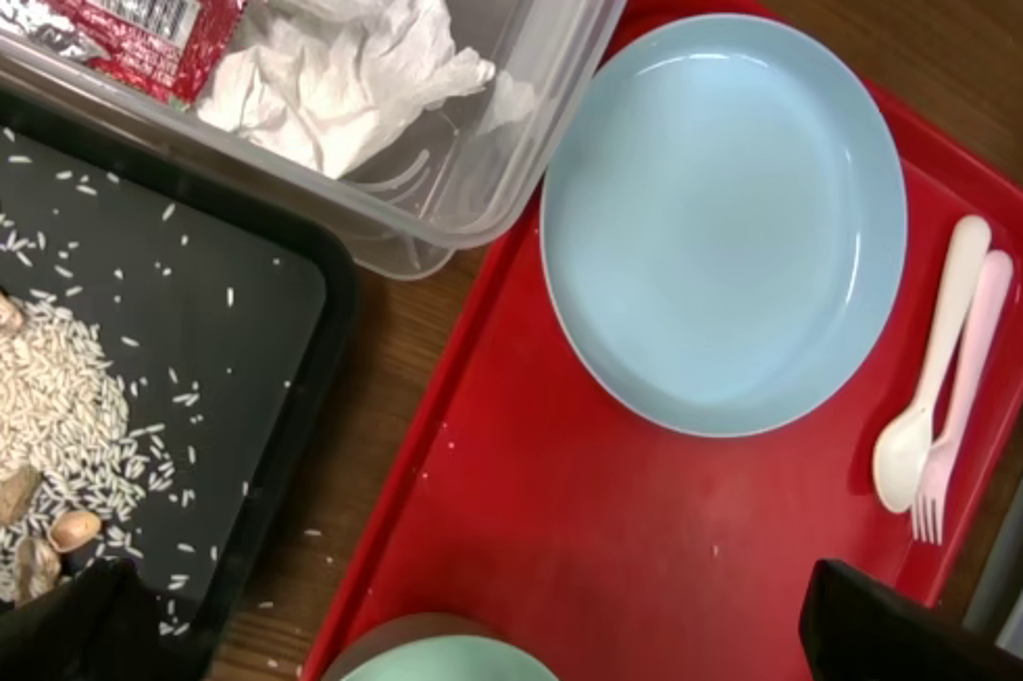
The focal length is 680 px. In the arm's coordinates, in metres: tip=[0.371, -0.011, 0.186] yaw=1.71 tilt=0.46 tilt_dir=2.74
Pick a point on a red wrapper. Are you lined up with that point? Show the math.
Red wrapper: pixel (161, 21)
Going straight down, the gripper lands at: (362, 403)
Gap right in the image ≈ -0.070 m
Gap up in the image ≈ 0.135 m
Image right, in the arm's axes = (cos(yaw), sin(yaw)) = (cos(1.71), sin(1.71)) = (-0.139, 0.990)
Image up, in the arm's axes = (-sin(yaw), cos(yaw)) = (-0.990, -0.139)
Move = gap right · image right + gap up · image up = -0.070 · (-0.139, 0.990) + 0.135 · (-0.990, -0.139) = (-0.124, -0.088) m
Target = tip + move = (0.371, -0.011) + (-0.124, -0.088) = (0.247, -0.099) m
Distance to move = √((-0.124)² + (-0.088)²) = 0.152 m
Lined up (within 0.02 m)? 0.152 ≥ 0.02, so no
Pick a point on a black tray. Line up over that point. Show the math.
Black tray: pixel (263, 253)
Going straight down, the gripper lands at: (362, 403)
Gap right in the image ≈ -0.040 m
Gap up in the image ≈ 0.062 m
Image right, in the arm's axes = (cos(yaw), sin(yaw)) = (cos(1.71), sin(1.71)) = (-0.139, 0.990)
Image up, in the arm's axes = (-sin(yaw), cos(yaw)) = (-0.990, -0.139)
Move = gap right · image right + gap up · image up = -0.040 · (-0.139, 0.990) + 0.062 · (-0.990, -0.139) = (-0.056, -0.048) m
Target = tip + move = (0.371, -0.011) + (-0.056, -0.048) = (0.315, -0.059) m
Distance to move = √((-0.056)² + (-0.048)²) = 0.074 m
Lined up already (within 0.02 m)? 0.074 ≥ 0.02, so no
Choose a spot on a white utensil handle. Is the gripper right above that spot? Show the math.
White utensil handle: pixel (971, 236)
Going straight down, the gripper lands at: (362, 403)
Gap right in the image ≈ 0.309 m
Gap up in the image ≈ 0.081 m
Image right, in the arm's axes = (cos(yaw), sin(yaw)) = (cos(1.71), sin(1.71)) = (-0.139, 0.990)
Image up, in the arm's axes = (-sin(yaw), cos(yaw)) = (-0.990, -0.139)
Move = gap right · image right + gap up · image up = 0.309 · (-0.139, 0.990) + 0.081 · (-0.990, -0.139) = (-0.123, 0.295) m
Target = tip + move = (0.371, -0.011) + (-0.123, 0.295) = (0.248, 0.284) m
Distance to move = √((-0.123)² + 0.295²) = 0.320 m
Lined up (within 0.02 m)? 0.320 ≥ 0.02, so no
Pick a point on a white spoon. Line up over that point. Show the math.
White spoon: pixel (903, 446)
Going straight down, the gripper lands at: (362, 403)
Gap right in the image ≈ 0.274 m
Gap up in the image ≈ -0.027 m
Image right, in the arm's axes = (cos(yaw), sin(yaw)) = (cos(1.71), sin(1.71)) = (-0.139, 0.990)
Image up, in the arm's axes = (-sin(yaw), cos(yaw)) = (-0.990, -0.139)
Move = gap right · image right + gap up · image up = 0.274 · (-0.139, 0.990) + (-0.027) · (-0.990, -0.139) = (-0.011, 0.275) m
Target = tip + move = (0.371, -0.011) + (-0.011, 0.275) = (0.360, 0.264) m
Distance to move = √((-0.011)² + 0.275²) = 0.275 m
Lined up already (within 0.02 m)? 0.275 ≥ 0.02, so no
